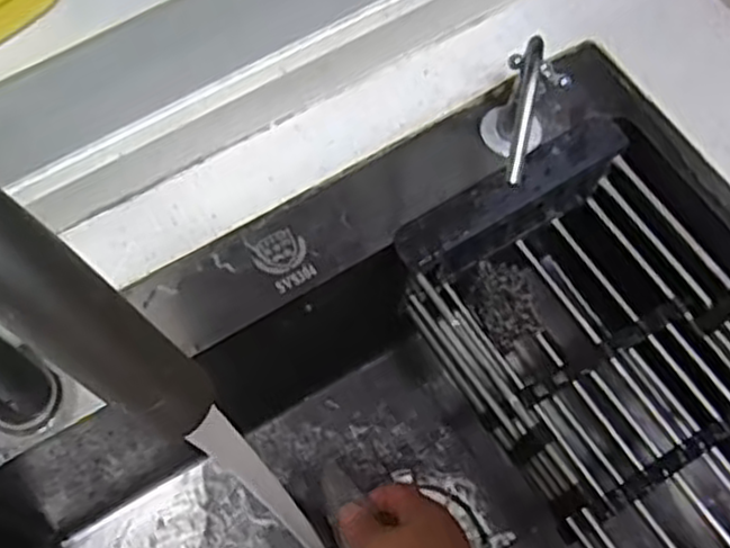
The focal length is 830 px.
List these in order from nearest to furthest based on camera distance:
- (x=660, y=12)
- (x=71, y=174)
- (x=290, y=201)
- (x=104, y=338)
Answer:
(x=104, y=338) → (x=71, y=174) → (x=290, y=201) → (x=660, y=12)

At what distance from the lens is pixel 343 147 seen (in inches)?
24.40

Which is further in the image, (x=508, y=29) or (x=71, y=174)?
(x=508, y=29)

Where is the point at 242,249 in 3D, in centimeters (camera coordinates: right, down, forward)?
(-8.7, -1.7, 57.9)

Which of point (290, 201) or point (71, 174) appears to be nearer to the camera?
point (71, 174)

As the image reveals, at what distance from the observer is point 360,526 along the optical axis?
488mm

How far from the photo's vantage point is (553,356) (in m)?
0.637

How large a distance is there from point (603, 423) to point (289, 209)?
0.914 ft

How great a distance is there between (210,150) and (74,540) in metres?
0.345

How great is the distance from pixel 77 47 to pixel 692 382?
49.2 centimetres

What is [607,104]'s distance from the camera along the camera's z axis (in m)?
0.652

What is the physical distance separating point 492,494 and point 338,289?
0.225 m

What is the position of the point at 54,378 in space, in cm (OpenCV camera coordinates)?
(-20.2, 6.8, 52.1)

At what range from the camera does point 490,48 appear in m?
0.671

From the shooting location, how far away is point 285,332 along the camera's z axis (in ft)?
2.430

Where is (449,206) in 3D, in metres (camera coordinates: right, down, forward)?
(0.058, -0.047, 0.600)

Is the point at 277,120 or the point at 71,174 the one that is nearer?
the point at 71,174

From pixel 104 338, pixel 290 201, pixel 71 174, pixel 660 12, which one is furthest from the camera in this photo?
pixel 660 12

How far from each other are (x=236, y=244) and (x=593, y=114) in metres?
0.286

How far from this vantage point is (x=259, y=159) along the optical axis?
61.2 cm

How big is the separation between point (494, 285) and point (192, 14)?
0.962ft

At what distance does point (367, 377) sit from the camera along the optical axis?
75.0cm

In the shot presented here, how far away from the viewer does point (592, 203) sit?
69.6 centimetres
